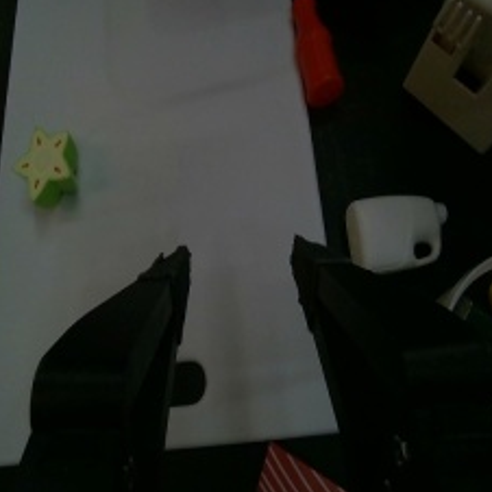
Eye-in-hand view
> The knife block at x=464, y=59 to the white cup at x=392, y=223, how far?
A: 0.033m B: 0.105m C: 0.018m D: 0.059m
B
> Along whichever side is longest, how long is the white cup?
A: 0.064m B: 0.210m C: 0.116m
A
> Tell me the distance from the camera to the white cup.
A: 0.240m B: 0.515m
A
